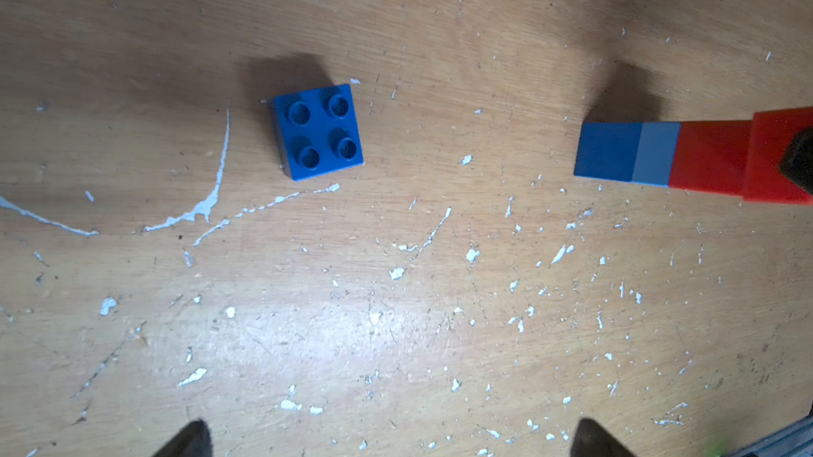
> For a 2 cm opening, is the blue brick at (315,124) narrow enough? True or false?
false
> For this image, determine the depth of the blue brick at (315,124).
0.154 m
